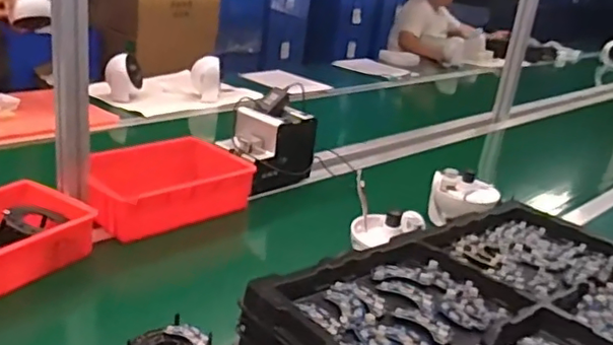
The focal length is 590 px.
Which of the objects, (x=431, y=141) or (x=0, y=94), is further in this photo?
(x=431, y=141)

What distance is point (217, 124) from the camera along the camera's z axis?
1.846 m

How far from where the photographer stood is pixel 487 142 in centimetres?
209.2

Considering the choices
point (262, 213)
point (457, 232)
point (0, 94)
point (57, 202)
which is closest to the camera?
point (457, 232)

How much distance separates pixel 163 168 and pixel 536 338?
0.750 meters

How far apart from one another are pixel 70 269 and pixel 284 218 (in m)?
0.498

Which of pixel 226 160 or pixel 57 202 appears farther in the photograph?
pixel 226 160

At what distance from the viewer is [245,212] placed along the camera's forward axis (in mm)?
1131

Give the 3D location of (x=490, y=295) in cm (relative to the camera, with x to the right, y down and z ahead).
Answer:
(19.8, 13.5, 67.2)

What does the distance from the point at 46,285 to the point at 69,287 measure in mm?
38

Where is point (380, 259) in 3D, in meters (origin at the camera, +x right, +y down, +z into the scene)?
(0.085, 0.103, 0.716)

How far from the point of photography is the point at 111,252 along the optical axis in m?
0.954

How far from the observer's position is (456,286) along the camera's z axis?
68.4cm

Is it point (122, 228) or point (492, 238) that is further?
point (122, 228)

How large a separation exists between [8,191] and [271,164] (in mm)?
497

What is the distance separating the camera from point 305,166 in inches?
49.43

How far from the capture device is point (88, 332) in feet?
3.218

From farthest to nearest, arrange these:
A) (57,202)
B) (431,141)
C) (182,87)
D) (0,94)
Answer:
(182,87) → (431,141) → (0,94) → (57,202)

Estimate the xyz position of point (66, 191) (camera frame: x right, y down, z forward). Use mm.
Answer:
(-391, 31, 930)

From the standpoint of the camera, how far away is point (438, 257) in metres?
0.729

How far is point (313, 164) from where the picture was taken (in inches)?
52.03

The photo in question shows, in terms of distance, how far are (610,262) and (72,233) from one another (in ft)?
2.368

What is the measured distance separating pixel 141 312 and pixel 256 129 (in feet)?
1.409
